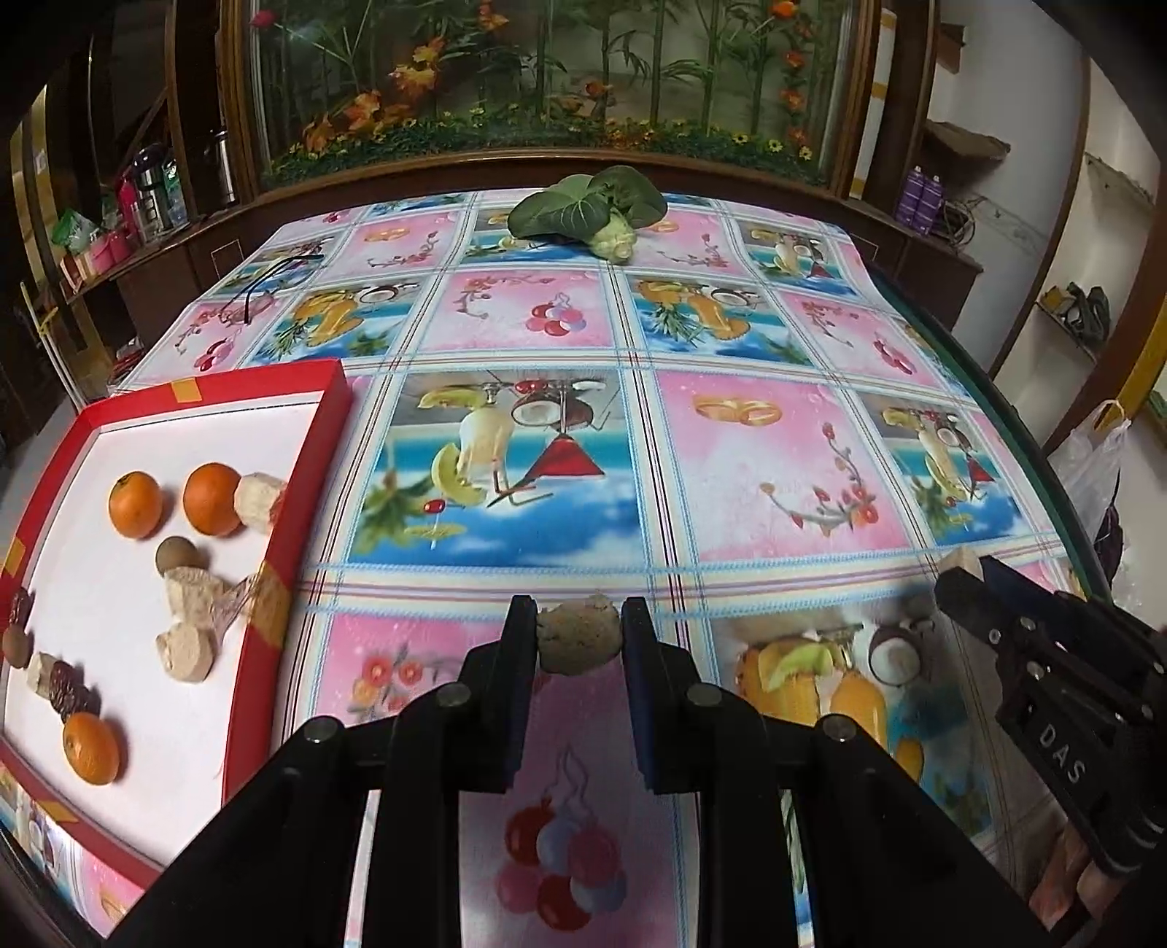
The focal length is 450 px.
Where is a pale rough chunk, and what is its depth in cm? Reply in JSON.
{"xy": [581, 636], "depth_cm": 11.2}
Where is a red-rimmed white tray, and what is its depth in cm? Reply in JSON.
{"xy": [253, 416], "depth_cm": 21.3}
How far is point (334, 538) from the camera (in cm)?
17.5
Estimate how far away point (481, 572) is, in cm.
17.0
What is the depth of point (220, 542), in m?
0.16
